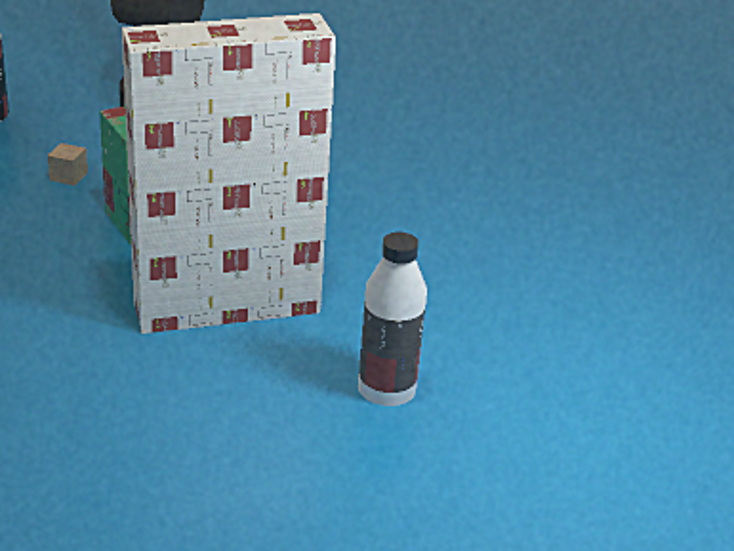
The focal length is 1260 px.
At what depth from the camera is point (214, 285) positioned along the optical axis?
1.19 m

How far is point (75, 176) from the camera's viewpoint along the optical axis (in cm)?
141.8

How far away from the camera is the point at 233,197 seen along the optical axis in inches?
44.97

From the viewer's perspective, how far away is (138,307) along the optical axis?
3.946 feet

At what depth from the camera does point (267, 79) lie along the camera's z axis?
1087 millimetres

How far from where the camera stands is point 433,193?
1457 mm

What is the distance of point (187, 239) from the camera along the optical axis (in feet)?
3.78

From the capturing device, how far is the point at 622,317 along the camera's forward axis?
1.27 meters

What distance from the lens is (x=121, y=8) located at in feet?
4.94

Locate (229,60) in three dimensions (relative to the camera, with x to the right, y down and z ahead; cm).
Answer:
(-11.7, -18.3, 106.6)
